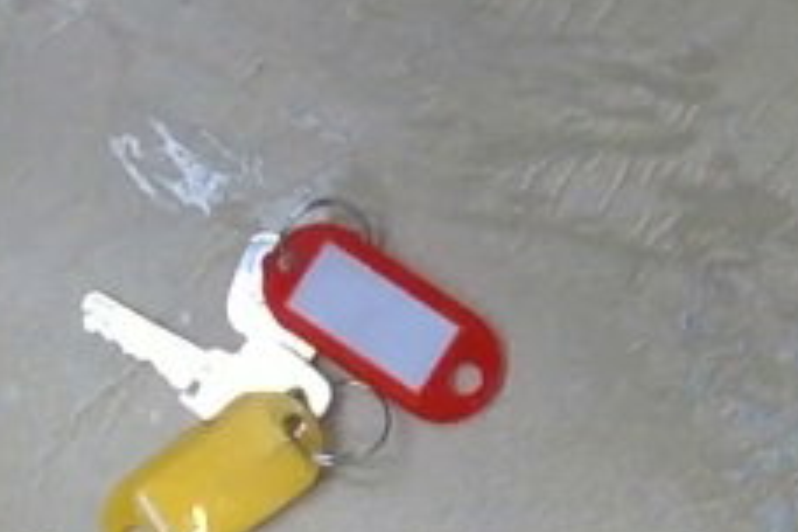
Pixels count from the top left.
For the yellow-tagged key near (250, 463) to be centred across the width of the image, it must move to the right.
The red-tagged key near (334, 288) is the target; the vertical direction the yellow-tagged key near (250, 463) needs to travel in the image is up.
